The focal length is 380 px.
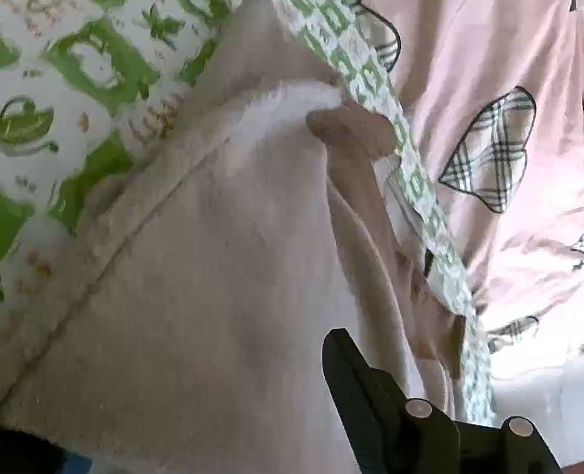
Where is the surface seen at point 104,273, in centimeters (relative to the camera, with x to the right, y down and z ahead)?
(-5.1, 1.0, 9.4)

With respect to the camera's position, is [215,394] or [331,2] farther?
[331,2]

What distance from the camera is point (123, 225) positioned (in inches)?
4.00

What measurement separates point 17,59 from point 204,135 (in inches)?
2.91

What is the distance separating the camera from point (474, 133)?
19.25 inches

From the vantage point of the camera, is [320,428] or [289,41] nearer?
[320,428]

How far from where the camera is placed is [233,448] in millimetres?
111

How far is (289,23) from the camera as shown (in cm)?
26.6

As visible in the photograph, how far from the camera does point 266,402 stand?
5.08 inches

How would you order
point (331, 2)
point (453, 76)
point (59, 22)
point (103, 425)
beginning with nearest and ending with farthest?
point (103, 425)
point (59, 22)
point (331, 2)
point (453, 76)

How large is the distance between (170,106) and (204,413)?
0.397 feet

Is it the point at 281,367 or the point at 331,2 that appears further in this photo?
the point at 331,2

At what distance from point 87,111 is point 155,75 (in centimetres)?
4.4

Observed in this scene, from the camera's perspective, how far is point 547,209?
0.604 metres

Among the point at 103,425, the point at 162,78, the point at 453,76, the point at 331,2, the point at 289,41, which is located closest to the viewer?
the point at 103,425

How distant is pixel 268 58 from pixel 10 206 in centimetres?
16.2

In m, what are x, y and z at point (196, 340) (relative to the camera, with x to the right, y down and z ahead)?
(-0.029, 0.033, 0.113)

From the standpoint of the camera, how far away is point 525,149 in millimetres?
488

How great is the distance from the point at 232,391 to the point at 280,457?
0.038 metres

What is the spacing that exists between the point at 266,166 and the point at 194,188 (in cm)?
4.7

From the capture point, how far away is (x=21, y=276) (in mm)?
79

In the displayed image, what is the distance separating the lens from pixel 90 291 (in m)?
0.089

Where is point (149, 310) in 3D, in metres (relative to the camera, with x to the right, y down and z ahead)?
(-0.041, 0.022, 0.103)
